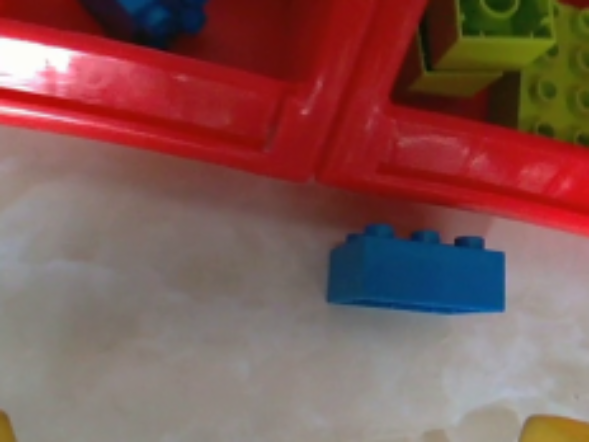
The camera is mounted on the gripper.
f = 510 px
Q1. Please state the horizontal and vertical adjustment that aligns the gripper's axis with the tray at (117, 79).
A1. 3.9 centimetres to the left, 5.6 centimetres up.

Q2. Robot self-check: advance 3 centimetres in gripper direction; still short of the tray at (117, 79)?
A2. Yes.

